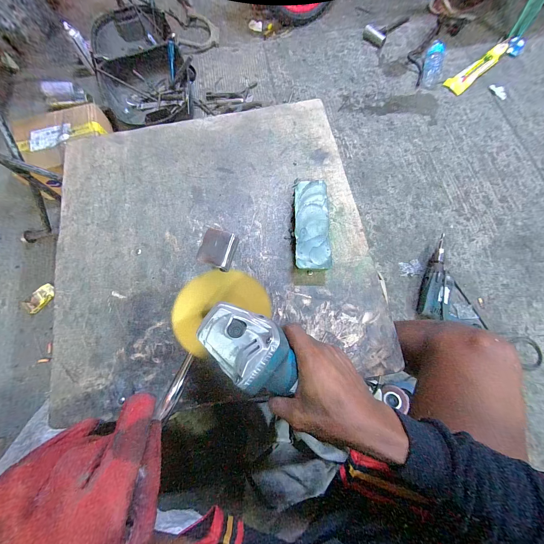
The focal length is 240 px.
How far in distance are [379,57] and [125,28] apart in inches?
53.72

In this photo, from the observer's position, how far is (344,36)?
1342 millimetres

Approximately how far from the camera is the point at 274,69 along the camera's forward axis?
49.64 inches

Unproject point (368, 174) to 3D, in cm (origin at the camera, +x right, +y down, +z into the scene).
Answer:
(42.0, -42.4, 103.0)

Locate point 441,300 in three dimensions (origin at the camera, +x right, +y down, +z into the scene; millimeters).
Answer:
(566, 97, 790)

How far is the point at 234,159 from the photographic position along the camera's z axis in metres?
0.517

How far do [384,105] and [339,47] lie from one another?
0.488 meters

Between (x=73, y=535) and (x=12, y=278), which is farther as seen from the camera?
(x=12, y=278)

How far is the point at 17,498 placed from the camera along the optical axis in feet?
0.560

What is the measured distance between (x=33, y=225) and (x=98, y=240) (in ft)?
2.762

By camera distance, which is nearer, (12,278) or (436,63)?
(12,278)

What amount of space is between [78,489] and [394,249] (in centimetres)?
99.9

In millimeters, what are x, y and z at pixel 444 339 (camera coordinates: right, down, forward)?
(266, 104, 365)

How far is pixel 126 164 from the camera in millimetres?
526

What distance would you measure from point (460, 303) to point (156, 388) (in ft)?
3.254

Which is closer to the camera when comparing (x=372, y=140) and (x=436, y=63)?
(x=372, y=140)

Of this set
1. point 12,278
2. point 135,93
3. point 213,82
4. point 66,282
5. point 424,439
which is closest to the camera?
point 424,439

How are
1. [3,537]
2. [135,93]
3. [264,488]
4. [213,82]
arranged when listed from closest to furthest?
[3,537] < [264,488] < [135,93] < [213,82]

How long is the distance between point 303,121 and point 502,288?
94.6 centimetres

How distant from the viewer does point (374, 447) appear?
0.729ft

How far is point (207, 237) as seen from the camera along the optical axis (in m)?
0.247

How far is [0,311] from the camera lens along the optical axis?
35.81 inches

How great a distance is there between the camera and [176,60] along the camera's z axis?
3.602 feet
